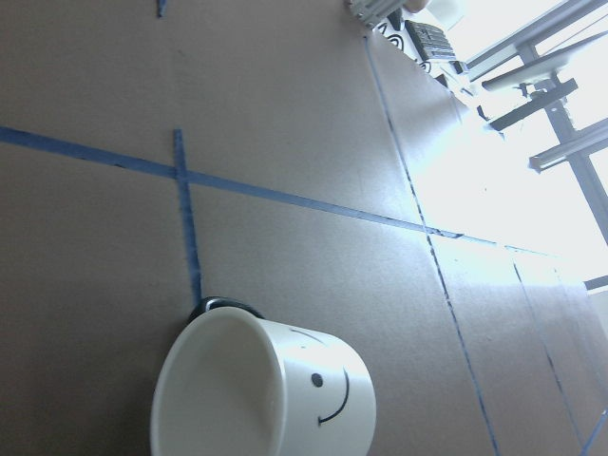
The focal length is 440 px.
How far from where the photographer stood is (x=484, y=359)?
595mm

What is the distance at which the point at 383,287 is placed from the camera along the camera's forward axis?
0.469 m

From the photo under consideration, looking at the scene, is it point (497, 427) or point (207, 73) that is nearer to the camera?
point (207, 73)

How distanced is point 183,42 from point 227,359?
0.892 feet

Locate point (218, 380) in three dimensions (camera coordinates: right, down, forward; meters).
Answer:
(-0.048, 0.085, 0.250)

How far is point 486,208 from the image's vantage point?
2.952 ft

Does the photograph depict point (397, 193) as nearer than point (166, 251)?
No

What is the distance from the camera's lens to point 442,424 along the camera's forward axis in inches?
17.85

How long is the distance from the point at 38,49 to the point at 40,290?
0.152 meters

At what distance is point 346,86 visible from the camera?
1.962ft

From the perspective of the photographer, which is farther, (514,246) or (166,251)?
(514,246)

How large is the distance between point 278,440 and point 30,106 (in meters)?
0.225

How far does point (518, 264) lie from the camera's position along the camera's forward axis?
3.011 ft

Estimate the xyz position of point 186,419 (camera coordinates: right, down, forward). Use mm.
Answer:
(-63, 102, 237)

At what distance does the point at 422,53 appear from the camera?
1.368 metres

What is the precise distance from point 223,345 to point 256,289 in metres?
0.086

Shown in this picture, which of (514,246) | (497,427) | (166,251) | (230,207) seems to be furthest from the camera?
(514,246)

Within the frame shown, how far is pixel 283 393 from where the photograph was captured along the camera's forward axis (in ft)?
0.630

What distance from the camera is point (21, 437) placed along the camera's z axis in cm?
19.0

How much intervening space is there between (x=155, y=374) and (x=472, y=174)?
32.44 inches

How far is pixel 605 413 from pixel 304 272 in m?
1.000

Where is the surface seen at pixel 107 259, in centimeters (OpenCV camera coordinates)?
(-11.1, 1.7, 25.1)

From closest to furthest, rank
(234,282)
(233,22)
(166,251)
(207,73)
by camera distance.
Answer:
(166,251)
(234,282)
(207,73)
(233,22)
